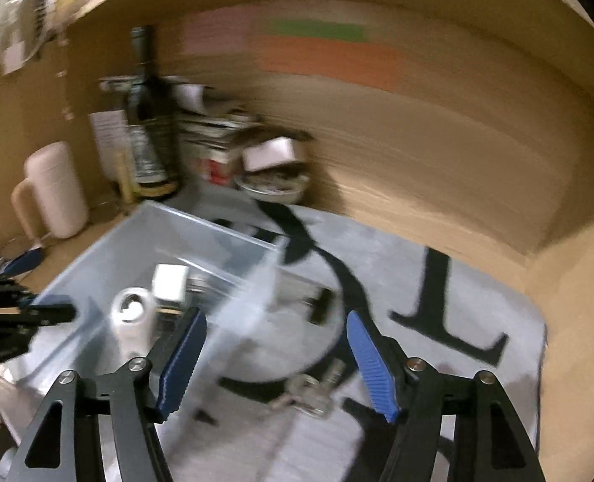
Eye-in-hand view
Of the two, the point at column 142, row 222 and the point at column 400, row 395, the one nearest the camera is the point at column 400, row 395.
Comparing the point at column 137, row 267 and the point at column 468, row 208, the smaller distance from the camera belongs to the point at column 137, row 267.
From the look of it, the point at column 323, row 148 is 39.5 cm from the camera.
The depth of the point at column 146, row 155 is 28.6 cm.
Looking through the camera, the point at column 453, row 279 is about 30.8 cm away.
Between the point at column 453, row 279 and the point at column 400, row 395, the distance is 30.6 cm.
